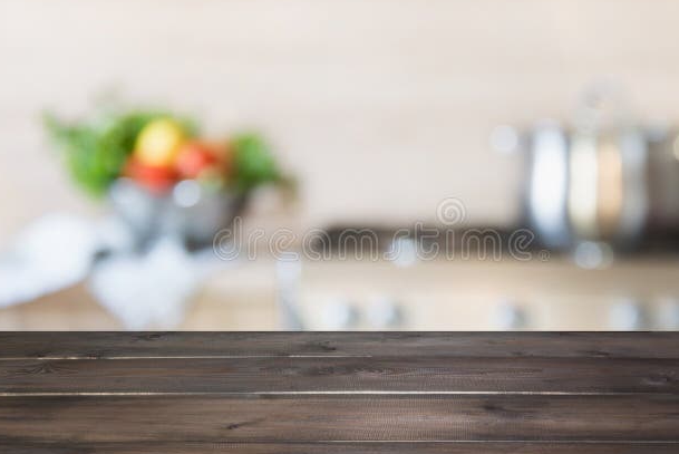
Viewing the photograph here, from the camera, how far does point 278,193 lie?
78.3 inches

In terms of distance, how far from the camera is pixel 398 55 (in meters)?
1.95

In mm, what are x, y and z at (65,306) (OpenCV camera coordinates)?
(-526, 152, 1719)

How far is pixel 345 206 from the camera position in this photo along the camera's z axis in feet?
6.50

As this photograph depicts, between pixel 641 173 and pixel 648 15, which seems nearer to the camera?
pixel 641 173

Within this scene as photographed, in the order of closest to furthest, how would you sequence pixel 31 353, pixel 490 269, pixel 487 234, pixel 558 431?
pixel 558 431
pixel 31 353
pixel 490 269
pixel 487 234

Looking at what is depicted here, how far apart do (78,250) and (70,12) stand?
0.61 metres

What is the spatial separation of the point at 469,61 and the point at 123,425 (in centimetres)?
156

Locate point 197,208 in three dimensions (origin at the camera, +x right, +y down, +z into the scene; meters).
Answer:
(-0.27, -0.04, 1.70)

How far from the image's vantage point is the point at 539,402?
542 mm

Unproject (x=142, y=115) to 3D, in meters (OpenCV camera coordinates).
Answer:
(-0.41, -0.23, 1.87)

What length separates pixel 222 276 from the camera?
1.55 meters

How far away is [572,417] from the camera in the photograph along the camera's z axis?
0.52 metres

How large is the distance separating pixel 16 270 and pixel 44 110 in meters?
0.46

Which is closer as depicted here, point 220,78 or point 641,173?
point 641,173

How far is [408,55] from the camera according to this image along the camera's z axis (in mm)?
1951

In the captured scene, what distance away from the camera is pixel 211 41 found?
198cm

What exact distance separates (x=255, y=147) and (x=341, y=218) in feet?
0.87

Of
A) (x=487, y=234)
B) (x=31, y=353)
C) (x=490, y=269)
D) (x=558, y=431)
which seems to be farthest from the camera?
(x=487, y=234)

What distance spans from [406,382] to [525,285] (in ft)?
3.11

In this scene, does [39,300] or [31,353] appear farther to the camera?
[39,300]

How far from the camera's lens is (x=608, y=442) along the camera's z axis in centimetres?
48

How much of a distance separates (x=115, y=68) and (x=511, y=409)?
1658 millimetres
